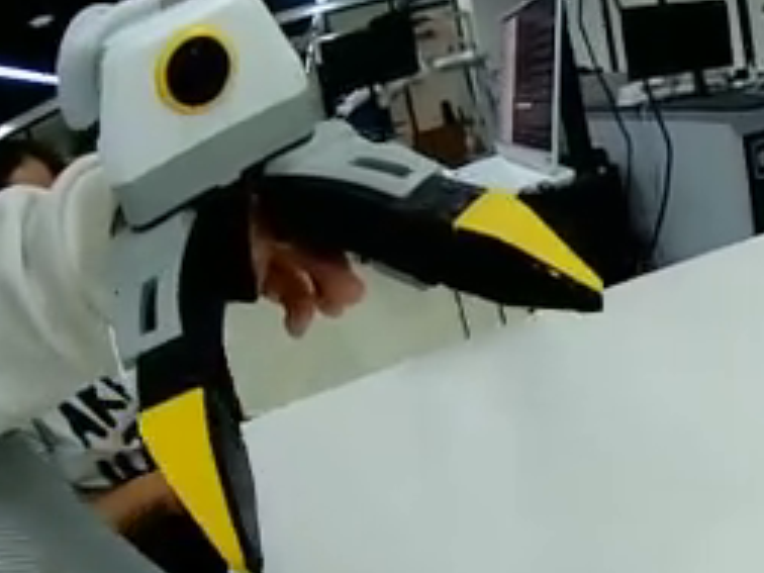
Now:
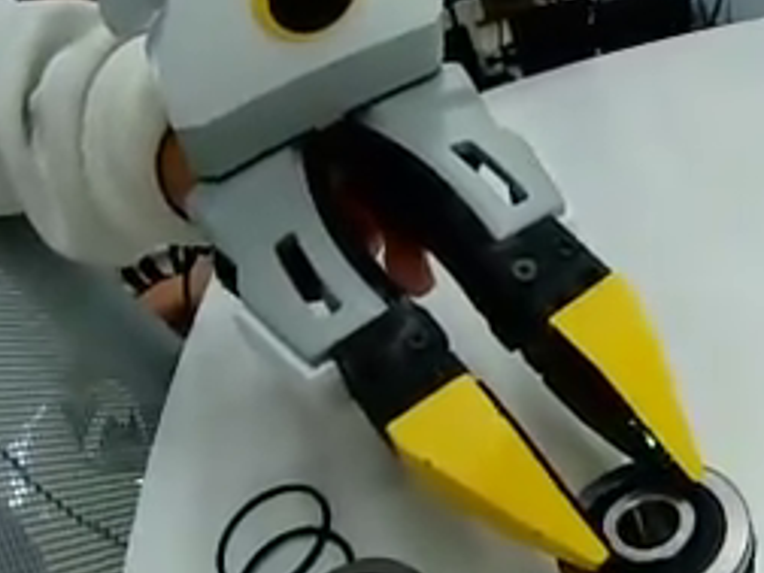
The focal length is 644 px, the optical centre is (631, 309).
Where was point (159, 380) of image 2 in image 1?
out of view
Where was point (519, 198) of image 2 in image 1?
moved
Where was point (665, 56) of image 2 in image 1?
[608, 310]
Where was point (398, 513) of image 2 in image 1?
out of view
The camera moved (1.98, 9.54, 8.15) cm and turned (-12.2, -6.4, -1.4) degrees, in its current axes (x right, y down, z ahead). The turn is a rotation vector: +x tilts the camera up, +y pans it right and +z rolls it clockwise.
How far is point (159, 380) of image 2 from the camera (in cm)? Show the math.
Same point in image 1: out of view, so can't triangulate
Depth by eye ~ 26.5 cm
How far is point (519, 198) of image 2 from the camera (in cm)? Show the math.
Same point in image 1: it moved, so can't triangulate
Depth by eye ~ 15.3 cm
